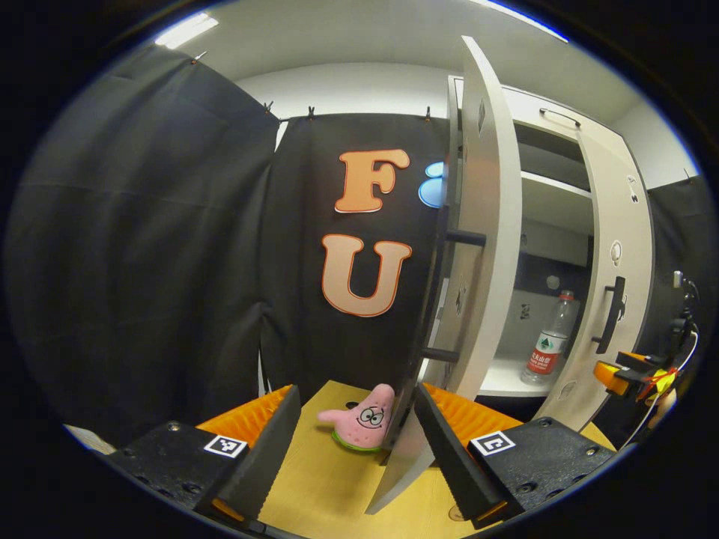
**Question:** Report the depth value at the spot at (309, 222). [cm] Digits only.
**Answer:** 86.6

**Question:** Could you check which is nearer to the camera, the spot at (246, 373) or the spot at (542, 287)?
**Answer:** spot at (542, 287)

**Question:** If I'm looking through this camera, how far away is the spot at (395, 305)? [cm] Digits only.
**Answer:** 80.4

**Question:** How far is the spot at (231, 147) from me, looking through this camera? [cm] Digits only.
**Answer:** 65.0

